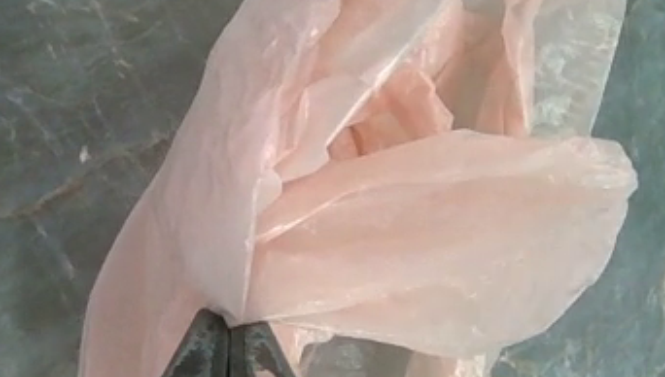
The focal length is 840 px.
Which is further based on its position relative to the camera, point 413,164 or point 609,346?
point 609,346

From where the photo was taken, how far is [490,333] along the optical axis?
186 mm

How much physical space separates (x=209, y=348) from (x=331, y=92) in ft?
0.186

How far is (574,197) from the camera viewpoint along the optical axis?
190 mm

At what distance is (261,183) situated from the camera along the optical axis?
0.146 metres

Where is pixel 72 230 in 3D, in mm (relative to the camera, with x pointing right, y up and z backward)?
(-82, -13, -256)

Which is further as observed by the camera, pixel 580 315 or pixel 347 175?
pixel 580 315

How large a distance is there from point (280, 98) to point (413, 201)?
0.038m

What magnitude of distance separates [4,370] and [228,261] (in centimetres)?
13.6

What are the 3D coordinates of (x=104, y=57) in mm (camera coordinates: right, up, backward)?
(-72, 41, -260)

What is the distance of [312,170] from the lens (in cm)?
15.6

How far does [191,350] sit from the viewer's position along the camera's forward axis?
0.120m

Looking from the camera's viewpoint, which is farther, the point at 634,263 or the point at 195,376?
the point at 634,263

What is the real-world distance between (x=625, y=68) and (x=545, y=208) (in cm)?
26.9

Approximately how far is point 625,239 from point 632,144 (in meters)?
0.048

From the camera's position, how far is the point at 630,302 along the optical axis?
44.3cm

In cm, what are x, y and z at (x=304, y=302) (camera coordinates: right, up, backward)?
(-0.6, -2.1, -15.4)

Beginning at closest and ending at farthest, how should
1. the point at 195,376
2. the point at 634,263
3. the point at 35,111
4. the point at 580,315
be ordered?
1. the point at 195,376
2. the point at 35,111
3. the point at 580,315
4. the point at 634,263

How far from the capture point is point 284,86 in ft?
0.485

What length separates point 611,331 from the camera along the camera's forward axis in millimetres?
434

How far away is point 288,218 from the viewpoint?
0.498 feet

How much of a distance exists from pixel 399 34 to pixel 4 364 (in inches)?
6.27

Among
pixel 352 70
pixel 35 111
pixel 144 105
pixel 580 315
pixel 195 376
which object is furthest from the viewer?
pixel 580 315
